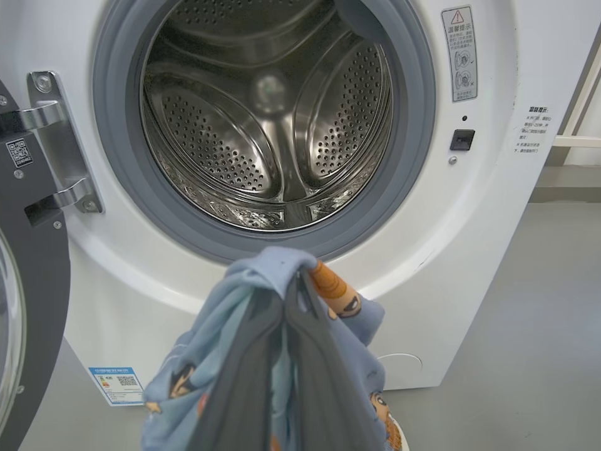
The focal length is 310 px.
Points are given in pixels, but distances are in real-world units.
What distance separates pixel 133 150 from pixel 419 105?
283 mm

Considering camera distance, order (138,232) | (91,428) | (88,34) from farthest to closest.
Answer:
(91,428) → (138,232) → (88,34)

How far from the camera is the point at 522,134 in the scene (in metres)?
0.30

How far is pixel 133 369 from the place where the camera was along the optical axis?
44.1cm

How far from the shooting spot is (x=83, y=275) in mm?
342

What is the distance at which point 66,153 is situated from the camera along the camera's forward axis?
28.0 cm

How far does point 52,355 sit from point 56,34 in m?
0.29

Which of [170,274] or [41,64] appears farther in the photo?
[170,274]

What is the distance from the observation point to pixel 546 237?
0.99 meters

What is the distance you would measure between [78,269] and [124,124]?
178mm

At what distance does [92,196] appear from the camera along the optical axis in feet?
1.01

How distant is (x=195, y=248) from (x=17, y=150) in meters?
0.19

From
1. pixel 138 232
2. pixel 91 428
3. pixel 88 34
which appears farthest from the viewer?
pixel 91 428

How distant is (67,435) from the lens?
48.0 centimetres

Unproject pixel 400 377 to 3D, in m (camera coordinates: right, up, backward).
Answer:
(0.165, -0.253, -0.517)

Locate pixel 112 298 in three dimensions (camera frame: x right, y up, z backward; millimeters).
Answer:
(-227, -89, -364)

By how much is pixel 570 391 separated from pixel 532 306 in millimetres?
222

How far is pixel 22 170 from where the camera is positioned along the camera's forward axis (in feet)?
0.76

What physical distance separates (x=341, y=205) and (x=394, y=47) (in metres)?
0.19

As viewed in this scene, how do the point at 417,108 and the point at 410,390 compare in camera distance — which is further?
the point at 410,390

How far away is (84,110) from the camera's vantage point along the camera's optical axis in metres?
0.27

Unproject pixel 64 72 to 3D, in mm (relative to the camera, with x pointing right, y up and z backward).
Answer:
(-203, 132, -249)
